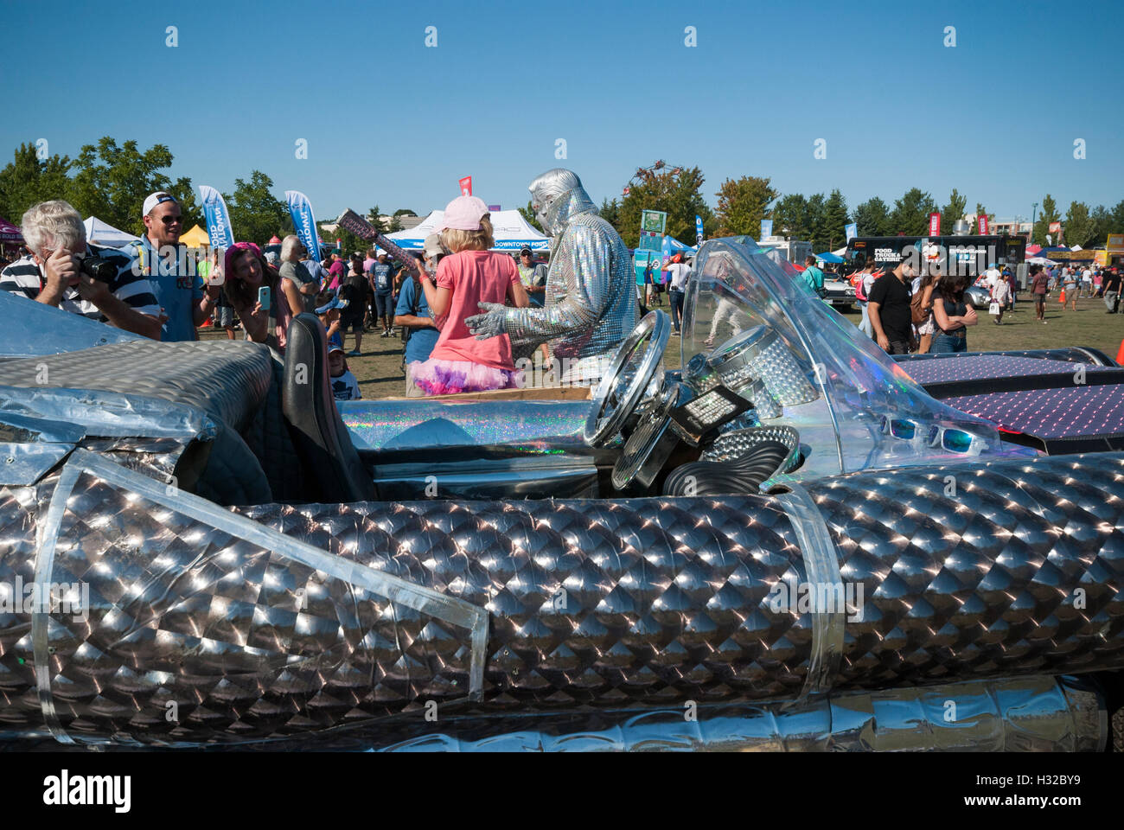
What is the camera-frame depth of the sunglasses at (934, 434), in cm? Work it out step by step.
Opposite edges: (882, 426), (987, 447)
Real size across the line of sight ≈ 21.2 cm
Size in pixels = √((987 - 882)² + (447 - 426)²) = 107 px
Focal length ≈ 800 px
Depth = focal length × real size / size in pixels = 800 × 21.2 / 107 = 158.5 cm
